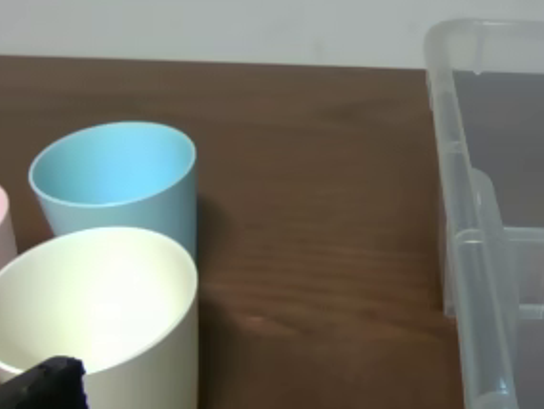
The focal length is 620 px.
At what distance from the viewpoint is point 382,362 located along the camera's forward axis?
307mm

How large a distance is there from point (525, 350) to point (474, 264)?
0.174m

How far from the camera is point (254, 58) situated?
1.973 feet

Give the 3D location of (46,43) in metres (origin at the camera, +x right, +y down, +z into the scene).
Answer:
(-0.215, -0.158, 0.633)

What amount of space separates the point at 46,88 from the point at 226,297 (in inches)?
12.99

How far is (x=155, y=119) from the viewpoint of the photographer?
52.9 centimetres

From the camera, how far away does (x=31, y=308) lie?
0.265 m

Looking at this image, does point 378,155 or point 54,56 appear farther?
point 54,56

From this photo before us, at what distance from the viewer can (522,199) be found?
35.3 cm

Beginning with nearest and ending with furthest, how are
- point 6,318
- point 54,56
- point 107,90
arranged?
point 6,318 → point 107,90 → point 54,56

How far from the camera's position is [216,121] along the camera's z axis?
0.520 metres

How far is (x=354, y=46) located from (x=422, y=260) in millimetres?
278

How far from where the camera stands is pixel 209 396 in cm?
30.1

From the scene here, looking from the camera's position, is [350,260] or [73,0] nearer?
[350,260]

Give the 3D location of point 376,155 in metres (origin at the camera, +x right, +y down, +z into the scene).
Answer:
(0.081, -0.037, 0.465)

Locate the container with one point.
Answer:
(491, 243)

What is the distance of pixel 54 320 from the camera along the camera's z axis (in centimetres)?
27.5

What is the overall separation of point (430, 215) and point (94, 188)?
204mm
